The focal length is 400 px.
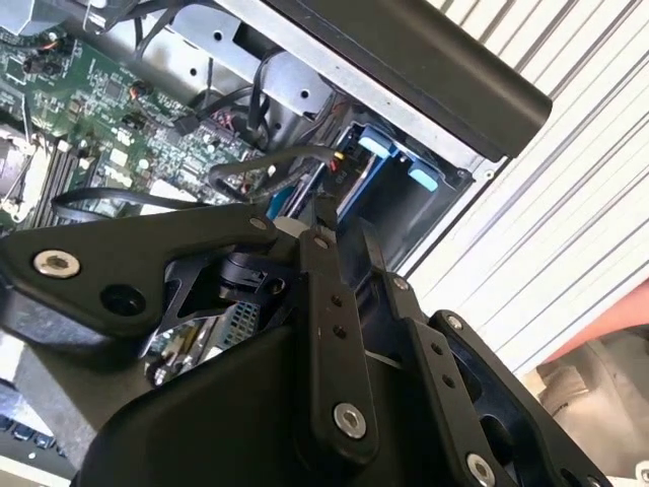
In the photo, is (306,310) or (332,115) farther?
(332,115)

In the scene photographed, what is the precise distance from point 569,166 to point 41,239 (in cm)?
40.1

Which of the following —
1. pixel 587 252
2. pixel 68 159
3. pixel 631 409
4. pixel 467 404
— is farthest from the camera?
pixel 631 409

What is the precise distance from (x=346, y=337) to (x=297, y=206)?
0.16 metres

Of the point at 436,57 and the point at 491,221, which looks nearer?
the point at 436,57

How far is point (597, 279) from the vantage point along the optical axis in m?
0.41

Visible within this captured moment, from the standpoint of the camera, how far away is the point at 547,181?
0.37m

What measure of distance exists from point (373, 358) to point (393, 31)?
0.14 m

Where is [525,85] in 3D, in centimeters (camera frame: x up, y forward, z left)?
(7.3, 18.5, -9.4)

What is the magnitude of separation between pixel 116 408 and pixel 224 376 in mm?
17

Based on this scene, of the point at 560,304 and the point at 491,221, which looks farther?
the point at 560,304

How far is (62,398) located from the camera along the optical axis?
61mm

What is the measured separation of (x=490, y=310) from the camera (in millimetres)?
437

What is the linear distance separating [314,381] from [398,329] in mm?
38

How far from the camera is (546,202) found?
375 mm

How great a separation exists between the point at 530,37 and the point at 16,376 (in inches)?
14.90

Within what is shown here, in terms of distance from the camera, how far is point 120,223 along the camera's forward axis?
8.2cm

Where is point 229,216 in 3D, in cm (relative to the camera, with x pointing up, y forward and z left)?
(0.7, 10.5, 2.4)

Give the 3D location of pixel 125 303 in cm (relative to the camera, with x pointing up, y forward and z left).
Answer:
(-1.1, 7.1, 3.5)

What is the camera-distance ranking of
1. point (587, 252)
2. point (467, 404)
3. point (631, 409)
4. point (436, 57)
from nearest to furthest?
point (467, 404), point (436, 57), point (587, 252), point (631, 409)

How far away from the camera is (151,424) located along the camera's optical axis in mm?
57

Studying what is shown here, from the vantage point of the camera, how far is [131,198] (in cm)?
23.4

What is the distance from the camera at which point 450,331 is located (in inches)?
4.33
